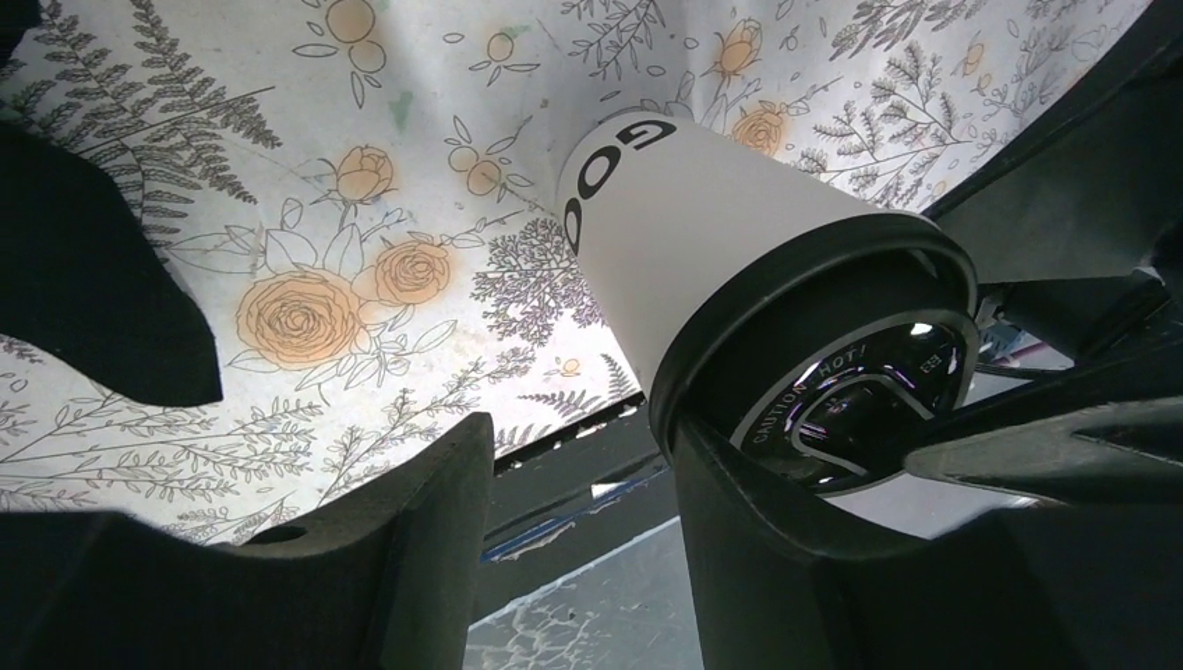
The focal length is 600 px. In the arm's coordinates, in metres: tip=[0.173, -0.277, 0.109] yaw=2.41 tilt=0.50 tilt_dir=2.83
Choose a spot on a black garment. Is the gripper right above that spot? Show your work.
Black garment: at (96, 306)
Spot straight below the gripper: (467, 240)
Error right in the image ~ -0.105 m
Error up in the image ~ 0.017 m (measured parallel to the ground, though from here the point appears below the landing spot)
Image right, in the arm's axes = (cos(yaw), sin(yaw)) = (cos(2.41), sin(2.41)) = (-0.744, 0.668)
Image up, in the arm's axes = (-sin(yaw), cos(yaw)) = (-0.668, -0.744)
Move = error right * image right + error up * image up = -0.105 * (-0.744, 0.668) + 0.017 * (-0.668, -0.744) = (0.067, -0.083) m
Goal = tip + move = (0.173, -0.277) + (0.067, -0.083) = (0.240, -0.360) m
Distance to move = sqrt(0.067**2 + (-0.083)**2) = 0.107 m
Lined up (within 0.02 m)? 0.107 >= 0.02, so no
